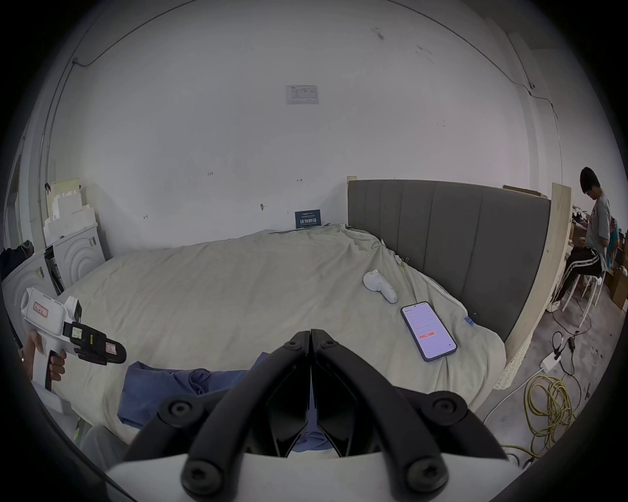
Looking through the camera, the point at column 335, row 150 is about 1166 mm away.
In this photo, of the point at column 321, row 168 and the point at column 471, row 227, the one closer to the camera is the point at column 471, row 227.
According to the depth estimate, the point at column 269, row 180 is 1165 mm from the camera.
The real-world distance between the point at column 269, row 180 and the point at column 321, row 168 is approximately 365 mm.
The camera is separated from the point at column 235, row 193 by 1151 mm.
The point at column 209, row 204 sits 1135 mm from the camera.
